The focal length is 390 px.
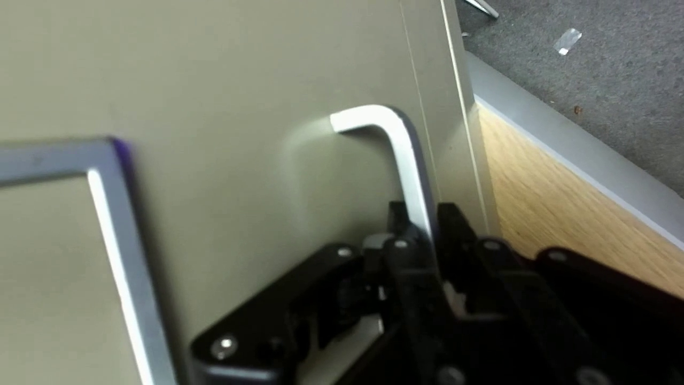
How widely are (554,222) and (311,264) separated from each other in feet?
0.948

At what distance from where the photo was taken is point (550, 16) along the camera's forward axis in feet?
3.509

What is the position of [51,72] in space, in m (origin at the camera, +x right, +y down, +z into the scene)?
(-0.065, -0.027, 0.087)

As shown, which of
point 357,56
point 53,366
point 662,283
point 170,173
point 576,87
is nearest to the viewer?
point 53,366

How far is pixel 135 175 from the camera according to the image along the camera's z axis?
0.098m

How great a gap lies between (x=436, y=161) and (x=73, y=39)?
20.6cm

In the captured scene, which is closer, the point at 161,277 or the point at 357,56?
the point at 161,277

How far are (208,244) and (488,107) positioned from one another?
0.304m

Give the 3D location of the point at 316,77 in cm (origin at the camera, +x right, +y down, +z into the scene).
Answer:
(-1.2, -4.7, 16.0)

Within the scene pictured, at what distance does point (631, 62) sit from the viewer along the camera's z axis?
0.994 metres

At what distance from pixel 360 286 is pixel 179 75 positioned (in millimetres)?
81

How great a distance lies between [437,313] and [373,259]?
0.041 metres

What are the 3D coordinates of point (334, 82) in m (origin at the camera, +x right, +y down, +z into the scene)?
(-0.005, -0.048, 0.170)

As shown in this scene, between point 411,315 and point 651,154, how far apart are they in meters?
1.216

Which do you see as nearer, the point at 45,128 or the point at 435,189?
the point at 45,128

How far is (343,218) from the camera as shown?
16.1cm

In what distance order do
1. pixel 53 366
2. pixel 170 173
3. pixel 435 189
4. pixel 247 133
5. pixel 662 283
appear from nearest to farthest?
pixel 53 366 → pixel 170 173 → pixel 247 133 → pixel 435 189 → pixel 662 283

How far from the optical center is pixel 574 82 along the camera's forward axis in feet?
3.507

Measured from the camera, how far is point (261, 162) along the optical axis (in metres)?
0.130

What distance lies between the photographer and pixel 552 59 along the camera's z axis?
108.6cm

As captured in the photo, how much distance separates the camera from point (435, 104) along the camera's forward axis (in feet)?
0.881

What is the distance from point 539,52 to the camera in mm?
1100

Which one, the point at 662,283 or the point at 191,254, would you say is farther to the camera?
the point at 662,283
